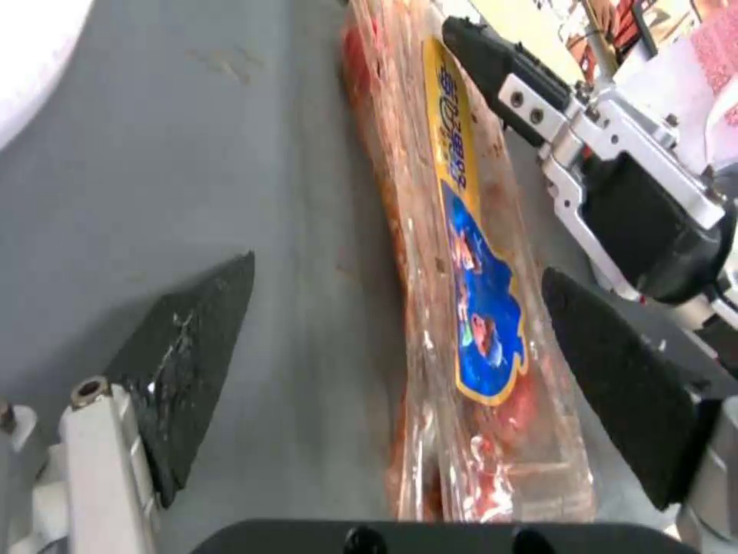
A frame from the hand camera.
Operator: Looking at this photo, what's the depth of pixel (x=733, y=241) (cm)? A rough figure will do.
Robot: Pixel (x=733, y=241) appears at a camera distance of 12 centimetres.
Operator: Which is the more faraway one, pixel (x=324, y=295) or pixel (x=177, y=486)?
Robot: Looking at pixel (x=324, y=295) and pixel (x=177, y=486), the one further back is pixel (x=324, y=295).
Operator: what depth is pixel (x=570, y=103) at
Answer in cm. A rough figure will do.
Robot: The distance between the lens and pixel (x=570, y=103) is 14 centimetres.
Operator: How far away from the viewer does pixel (x=623, y=373) sit (cm)? A rough figure will do.
Robot: From the lens, pixel (x=623, y=373) is about 9 centimetres away.
Operator: how far pixel (x=206, y=200) from pixel (x=324, y=295)
Answer in cm. A rough figure will do.
Robot: Pixel (x=206, y=200) and pixel (x=324, y=295) sit about 4 centimetres from each other.
Operator: What depth does the camera see pixel (x=206, y=200) at (cm)? A rough figure will do.
Robot: From the viewpoint of this photo, pixel (x=206, y=200) is 11 centimetres away.
